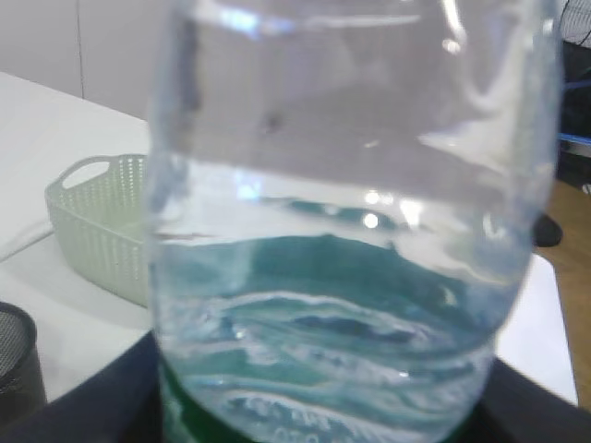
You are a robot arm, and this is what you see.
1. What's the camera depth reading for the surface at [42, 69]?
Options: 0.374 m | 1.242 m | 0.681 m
1.242 m
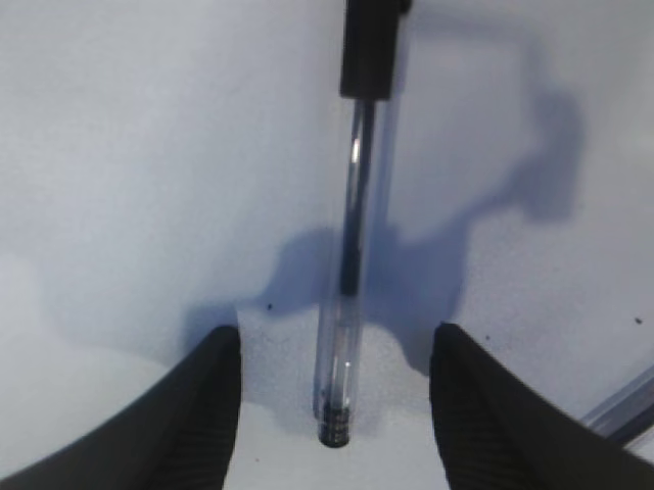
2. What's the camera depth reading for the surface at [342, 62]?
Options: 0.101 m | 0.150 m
0.101 m
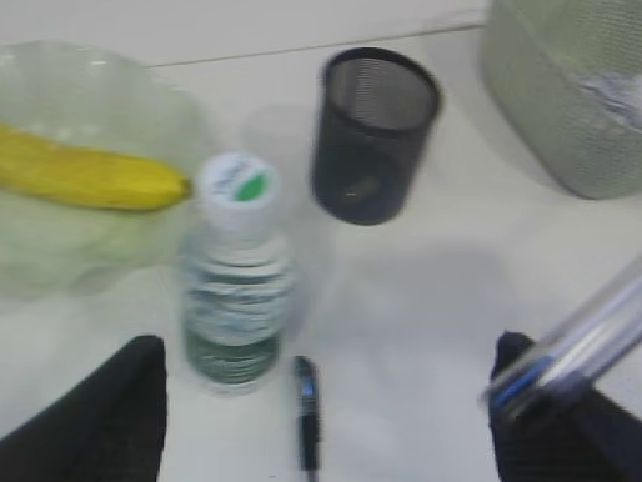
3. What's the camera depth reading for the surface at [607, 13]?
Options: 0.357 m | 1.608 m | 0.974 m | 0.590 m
0.590 m
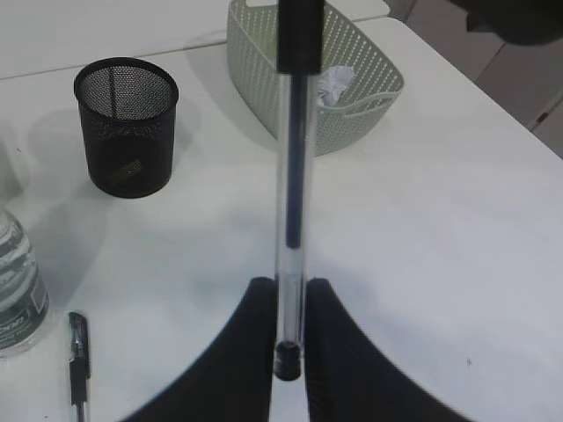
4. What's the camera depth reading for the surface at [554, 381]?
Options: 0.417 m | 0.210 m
0.417 m
